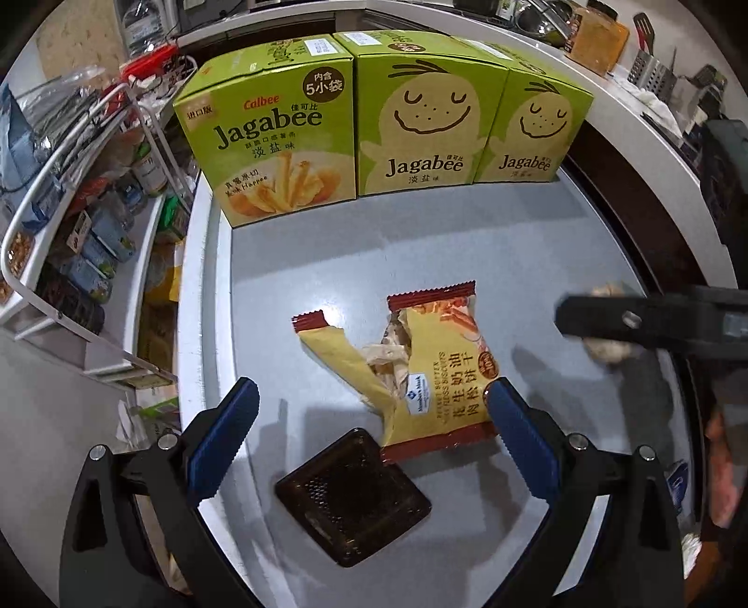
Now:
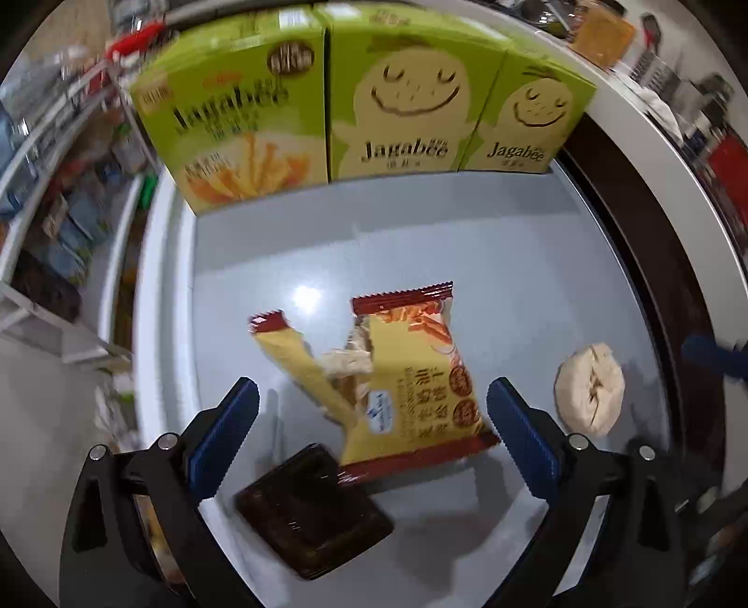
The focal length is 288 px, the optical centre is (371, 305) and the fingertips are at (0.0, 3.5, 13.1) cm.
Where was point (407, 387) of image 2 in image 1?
[442, 370]
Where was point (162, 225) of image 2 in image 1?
[202, 236]
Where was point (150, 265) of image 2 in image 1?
[191, 273]
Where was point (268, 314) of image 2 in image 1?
[309, 313]
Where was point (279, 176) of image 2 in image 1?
[312, 191]
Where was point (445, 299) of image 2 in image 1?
[469, 295]
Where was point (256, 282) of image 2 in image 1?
[293, 287]
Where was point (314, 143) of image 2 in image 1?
[344, 161]
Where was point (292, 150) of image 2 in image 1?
[325, 167]
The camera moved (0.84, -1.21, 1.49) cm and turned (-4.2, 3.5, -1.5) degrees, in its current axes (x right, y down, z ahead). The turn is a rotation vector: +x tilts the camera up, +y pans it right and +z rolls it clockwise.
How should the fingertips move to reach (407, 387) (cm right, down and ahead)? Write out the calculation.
Same point in image 1: (442, 370)
Lens distortion: small
Without the rotation = (442, 370) rotated by (4.2, -3.5, 1.5) degrees = (421, 349)
Parallax in y = 349 - 387 = -38 px
Pixels from centre = 349 - 305 = 44 px
Depth = (focal length * move down - pixels from centre * move ahead) / parallax = (288 * (-1.21) - 44 * 1.49) / (-38) = (-348.48 - 65.56) / (-38) = -414.04 / (-38) = 10.9 cm
Right of the camera = (x - centre x) * depth / focal length = (407 - 371) * 10.9 / 288 = 1.4 cm
Down from the camera = (y - centre y) * depth / focal length = (387 - 305) * 10.9 / 288 = 3.1 cm
From the fingertips = (right, down, depth) - fingertips = (1.4, 3.1, 10.9) - (0.0, 3.5, 13.1) = (1.4, -0.4, -2.2) cm
Would the fingertips close on that exact spot? yes
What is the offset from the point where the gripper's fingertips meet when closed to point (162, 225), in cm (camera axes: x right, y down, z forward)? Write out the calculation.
Same point in image 1: (202, 236)
Lens distortion: too large to triangulate
Estimated depth ~ 14.9 cm
Right of the camera ~ -13.8 cm
Down from the camera ~ -5.3 cm
From the fingertips = (right, down, depth) - fingertips = (-13.8, -5.3, 14.9) - (0.0, 3.5, 13.1) = (-13.8, -8.8, 1.8) cm
Would the fingertips close on that exact spot? no
